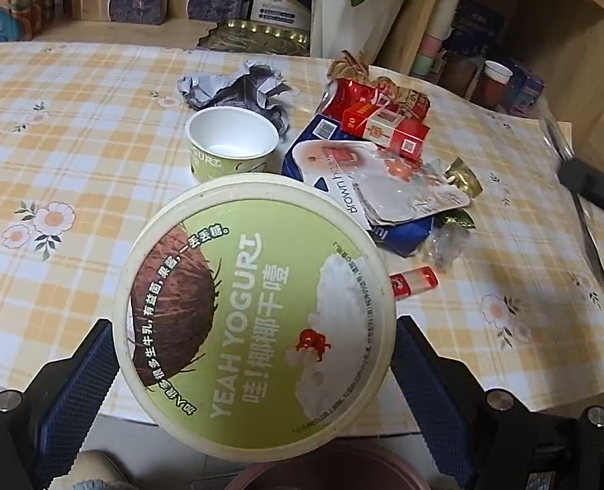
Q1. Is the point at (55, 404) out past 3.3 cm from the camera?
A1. Yes.

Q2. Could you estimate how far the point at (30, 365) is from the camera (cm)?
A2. Measured from the camera, the point at (30, 365) is 20.9 cm away.

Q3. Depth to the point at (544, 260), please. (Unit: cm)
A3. Measured from the camera, the point at (544, 260) is 43.3 cm away.

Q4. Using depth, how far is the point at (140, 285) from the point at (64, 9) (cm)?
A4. The point at (140, 285) and the point at (64, 9) are 92.8 cm apart.

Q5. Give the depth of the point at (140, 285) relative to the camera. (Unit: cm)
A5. The point at (140, 285) has a depth from the camera of 9.6 cm.

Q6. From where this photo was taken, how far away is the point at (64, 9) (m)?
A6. In camera coordinates, the point at (64, 9) has a depth of 0.653 m.

